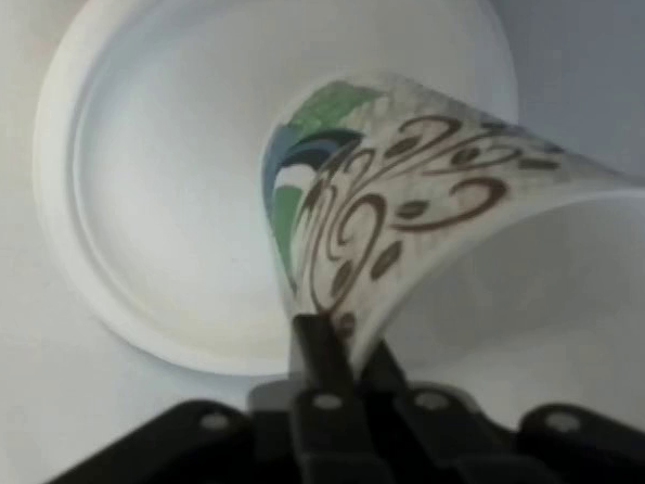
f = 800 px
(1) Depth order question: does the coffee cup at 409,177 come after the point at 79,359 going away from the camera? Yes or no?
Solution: no
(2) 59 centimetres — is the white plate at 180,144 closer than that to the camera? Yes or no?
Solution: yes
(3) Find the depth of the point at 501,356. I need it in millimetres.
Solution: 207 millimetres or so.
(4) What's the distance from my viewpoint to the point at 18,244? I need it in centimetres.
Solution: Roughly 24.8 centimetres.
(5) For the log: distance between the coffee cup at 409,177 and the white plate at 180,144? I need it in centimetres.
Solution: That's roughly 10.3 centimetres.
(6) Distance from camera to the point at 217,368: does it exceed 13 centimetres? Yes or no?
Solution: yes
